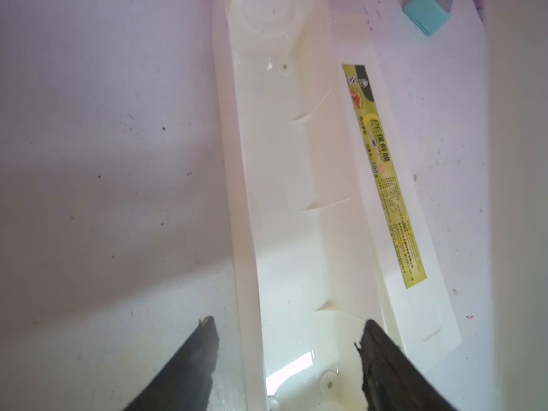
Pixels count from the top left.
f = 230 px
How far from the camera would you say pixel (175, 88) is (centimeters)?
Estimated at 19.4 centimeters.

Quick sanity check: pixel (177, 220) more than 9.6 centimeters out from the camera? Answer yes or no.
Yes.

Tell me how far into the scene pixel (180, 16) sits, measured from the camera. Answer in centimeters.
Approximately 20.7 centimeters.

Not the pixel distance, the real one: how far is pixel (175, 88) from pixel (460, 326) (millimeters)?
Close to 377 millimeters.

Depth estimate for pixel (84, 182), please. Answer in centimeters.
It's about 16.4 centimeters away.

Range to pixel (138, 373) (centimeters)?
Roughly 15.7 centimeters from the viewpoint.

